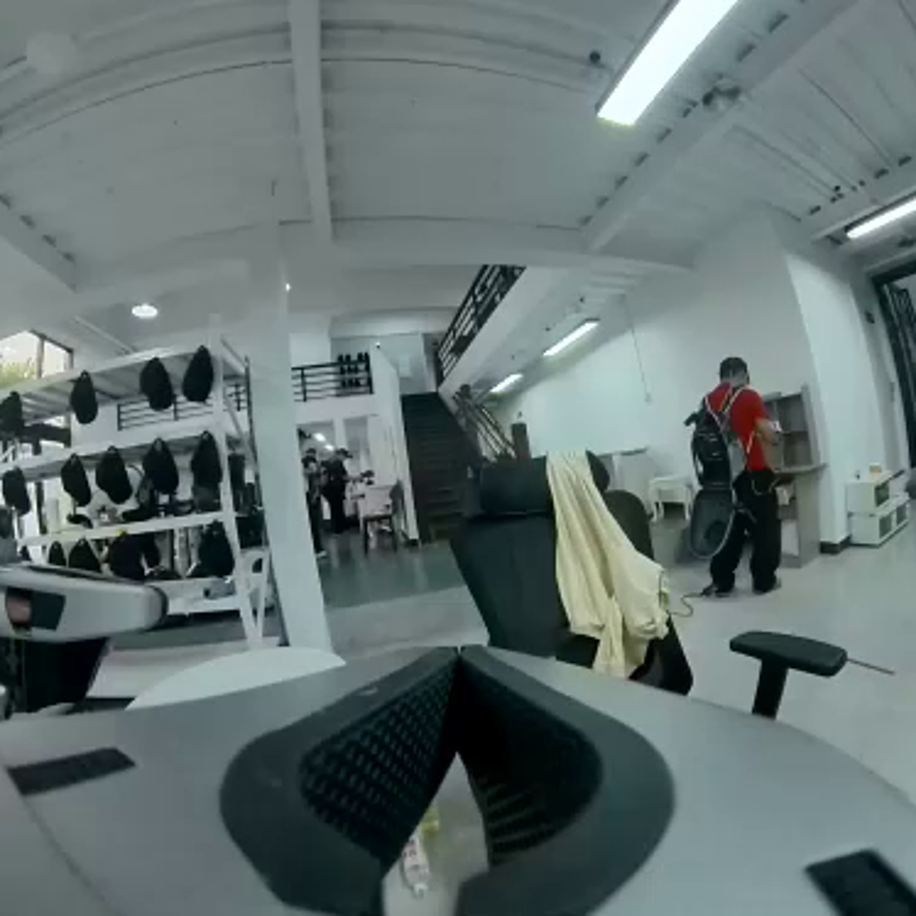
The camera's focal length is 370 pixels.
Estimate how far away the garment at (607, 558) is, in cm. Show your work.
Real size: about 19.7 cm
Endpoints: (558, 576), (637, 549)
Size in pixels = sqrt((637 - 558)^2 + (576 - 549)^2) = 83 px
Distance from the camera = focal length * real size / size in pixels = 370 * 19.7 / 83 = 87.8 cm
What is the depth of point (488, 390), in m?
5.77
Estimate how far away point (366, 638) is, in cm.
228.7
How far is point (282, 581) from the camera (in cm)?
201.9
